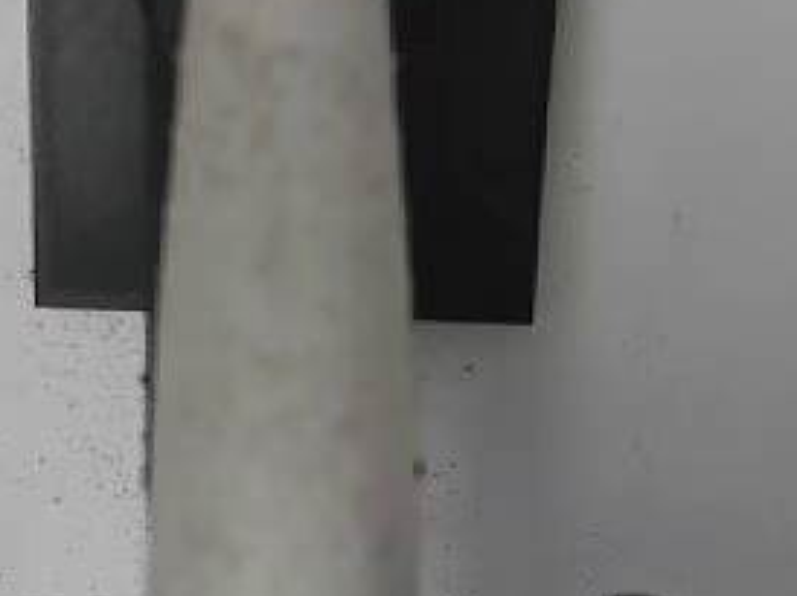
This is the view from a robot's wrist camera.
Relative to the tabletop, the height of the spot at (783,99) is 0.0 cm.
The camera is 22.5 cm above the tabletop.
